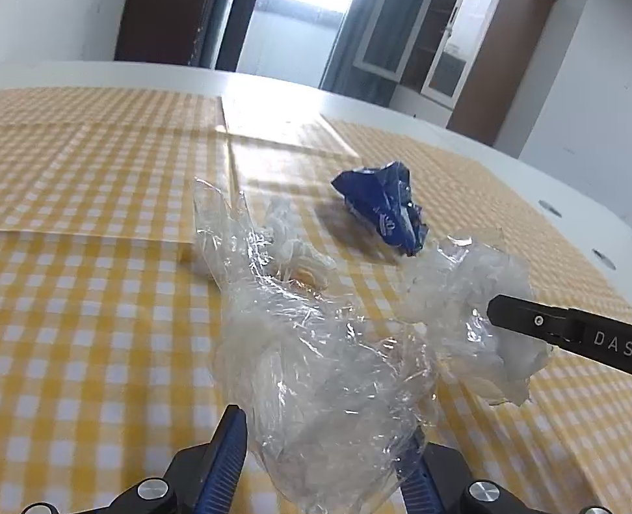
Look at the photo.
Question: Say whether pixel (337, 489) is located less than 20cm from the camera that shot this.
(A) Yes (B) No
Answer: A

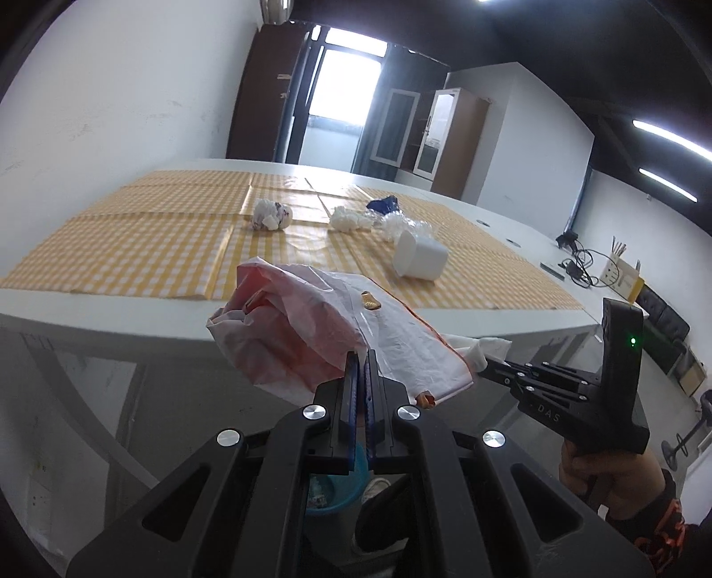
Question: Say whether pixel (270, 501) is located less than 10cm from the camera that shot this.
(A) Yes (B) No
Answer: A

